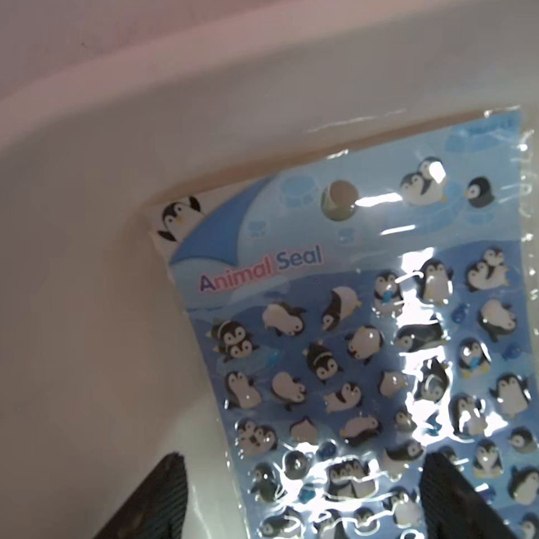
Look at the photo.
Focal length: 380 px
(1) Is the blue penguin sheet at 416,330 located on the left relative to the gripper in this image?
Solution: No.
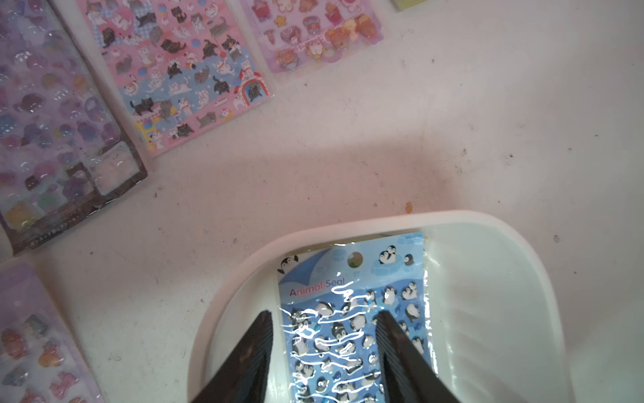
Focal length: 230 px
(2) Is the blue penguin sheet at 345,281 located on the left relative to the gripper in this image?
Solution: No.
